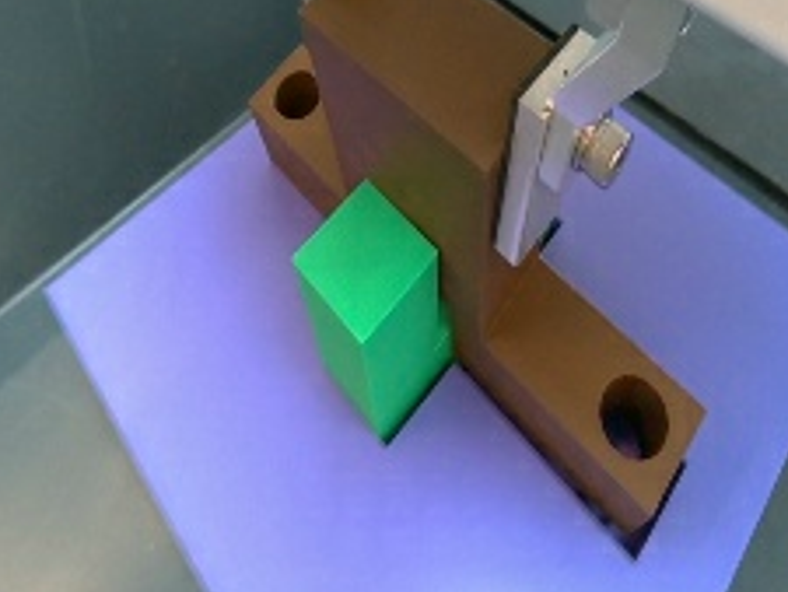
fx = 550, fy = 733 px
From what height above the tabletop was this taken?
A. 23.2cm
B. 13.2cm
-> A. 23.2cm
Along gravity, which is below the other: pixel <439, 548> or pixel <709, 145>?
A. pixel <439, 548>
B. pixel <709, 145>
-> B. pixel <709, 145>
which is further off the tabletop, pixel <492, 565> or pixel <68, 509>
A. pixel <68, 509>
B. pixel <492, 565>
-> B. pixel <492, 565>
